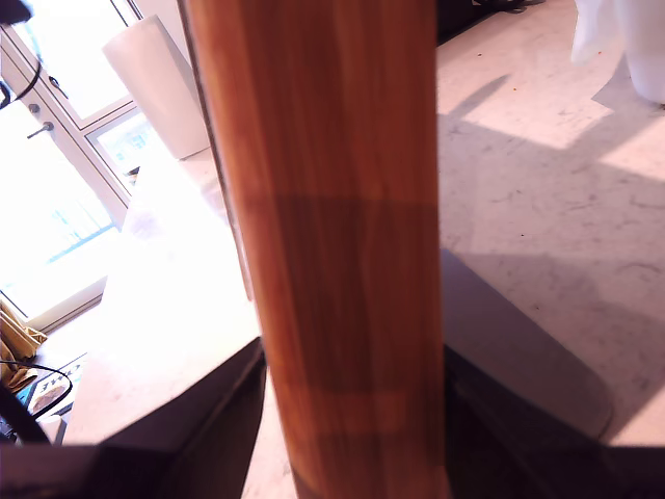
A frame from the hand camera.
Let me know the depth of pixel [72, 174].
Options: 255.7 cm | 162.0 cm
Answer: 255.7 cm
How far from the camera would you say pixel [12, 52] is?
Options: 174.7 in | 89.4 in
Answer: 89.4 in
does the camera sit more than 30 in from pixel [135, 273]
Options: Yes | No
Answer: No
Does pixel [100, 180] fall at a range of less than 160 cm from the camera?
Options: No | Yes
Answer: No
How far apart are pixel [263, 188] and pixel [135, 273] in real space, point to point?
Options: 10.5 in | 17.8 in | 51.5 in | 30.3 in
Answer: 17.8 in
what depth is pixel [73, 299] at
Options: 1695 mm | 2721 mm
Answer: 2721 mm
